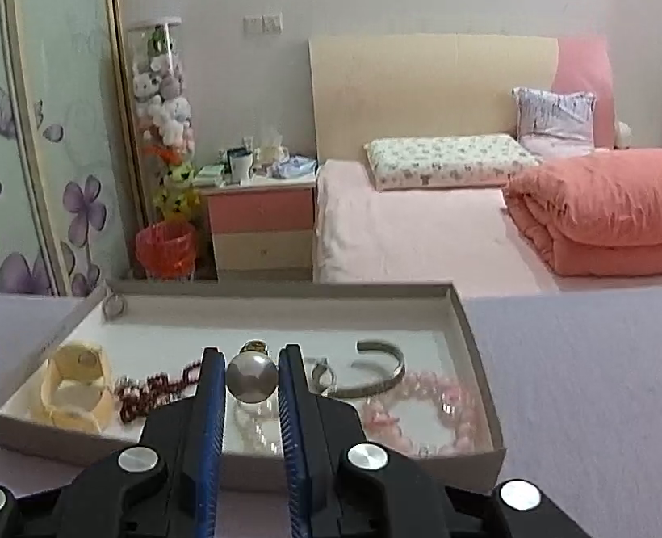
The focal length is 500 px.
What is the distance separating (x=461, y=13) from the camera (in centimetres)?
200.3

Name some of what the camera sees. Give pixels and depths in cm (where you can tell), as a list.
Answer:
- large pearly ball (251,377): 12.7 cm
- dark red bead strand (152,392)

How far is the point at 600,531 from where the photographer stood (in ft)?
0.715

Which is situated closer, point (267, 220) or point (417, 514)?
point (417, 514)

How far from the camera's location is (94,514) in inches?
2.35

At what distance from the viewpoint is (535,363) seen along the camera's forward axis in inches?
14.57

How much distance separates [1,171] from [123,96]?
3.147ft

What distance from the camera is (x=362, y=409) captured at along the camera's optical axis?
319mm

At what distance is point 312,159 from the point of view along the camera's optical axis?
216.7 centimetres

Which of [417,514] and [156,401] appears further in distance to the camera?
[156,401]

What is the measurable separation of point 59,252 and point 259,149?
3.231 ft

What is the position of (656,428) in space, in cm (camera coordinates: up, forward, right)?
(-11.3, 28.1, 23.2)

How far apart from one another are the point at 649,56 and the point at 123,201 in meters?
2.763

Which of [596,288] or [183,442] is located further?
[596,288]

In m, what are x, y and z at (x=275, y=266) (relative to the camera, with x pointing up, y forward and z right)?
(0.012, 2.087, -0.231)

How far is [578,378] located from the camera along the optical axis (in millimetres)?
345

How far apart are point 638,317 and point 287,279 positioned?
1.761 meters

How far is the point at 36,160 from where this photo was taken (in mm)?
1386
